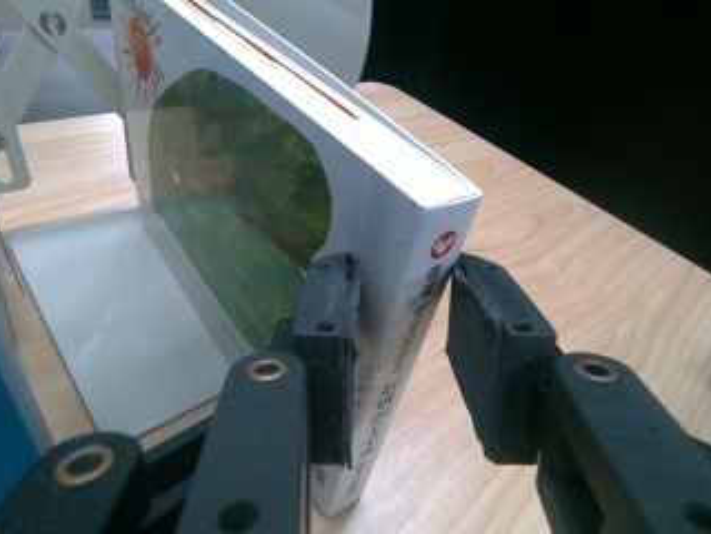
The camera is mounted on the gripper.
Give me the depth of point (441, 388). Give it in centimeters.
~22 centimeters

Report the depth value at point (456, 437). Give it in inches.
~8 inches

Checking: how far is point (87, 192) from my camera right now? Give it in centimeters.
~27 centimeters

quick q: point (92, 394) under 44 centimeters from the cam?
yep

